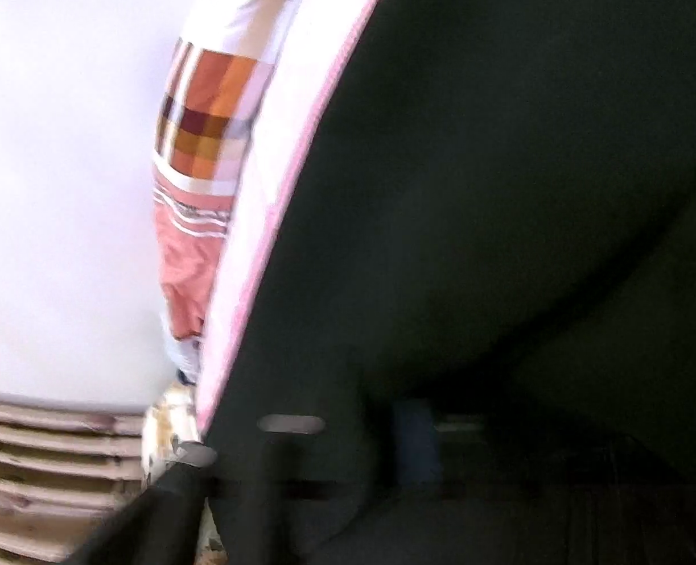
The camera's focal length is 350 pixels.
How far does point 344,136 lie from the point of view of this shot? I need it in centimetres.
Answer:
About 16.4 centimeters.
What is the range offset of point 105,71 behind point 370,27? I need it in centimetres.
Answer:
About 20.6 centimeters.
In the actual world, point 321,74 is how far from point 141,95? I need it in centimetres.
Answer:
About 38.0 centimeters.
quick check: point 255,198 or point 141,95 closer to cam?
Answer:
Point 255,198.
